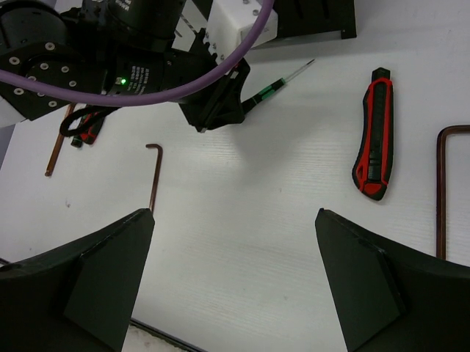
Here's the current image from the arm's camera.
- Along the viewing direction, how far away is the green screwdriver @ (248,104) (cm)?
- About 41.4 centimeters.
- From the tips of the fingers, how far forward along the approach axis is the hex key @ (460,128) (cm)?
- About 15.4 centimeters.
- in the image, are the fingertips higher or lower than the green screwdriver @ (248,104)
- Lower.
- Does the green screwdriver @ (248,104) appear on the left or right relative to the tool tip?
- Right.
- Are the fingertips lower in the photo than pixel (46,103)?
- Yes.
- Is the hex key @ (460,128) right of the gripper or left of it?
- Right.
